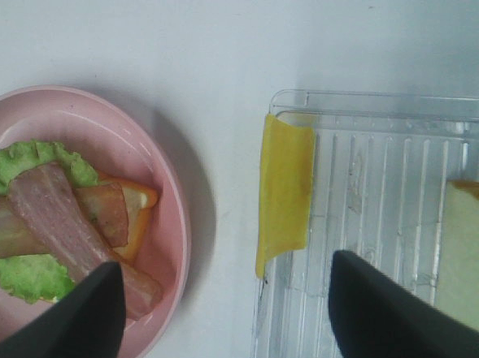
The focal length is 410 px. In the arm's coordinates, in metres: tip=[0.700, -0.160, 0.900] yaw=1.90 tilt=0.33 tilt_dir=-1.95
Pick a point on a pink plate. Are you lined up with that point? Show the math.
Pink plate: pixel (71, 117)
Spot straight below the gripper: (259, 214)
Error right in the image ~ -0.149 m
Error up in the image ~ 0.049 m
Image right, in the arm's axes = (cos(yaw), sin(yaw)) = (cos(1.90), sin(1.90)) = (-0.323, 0.946)
Image up, in the arm's axes = (-sin(yaw), cos(yaw)) = (-0.946, -0.323)
Move = error right * image right + error up * image up = -0.149 * (-0.323, 0.946) + 0.049 * (-0.946, -0.323) = (0.002, -0.157) m
New position = tip + move = (0.700, -0.160) + (0.002, -0.157) = (0.702, -0.317) m
Length of the move = sqrt(0.002**2 + (-0.157)**2) = 0.157 m
Lined up (within 0.02 m)? 0.157 >= 0.02, so no
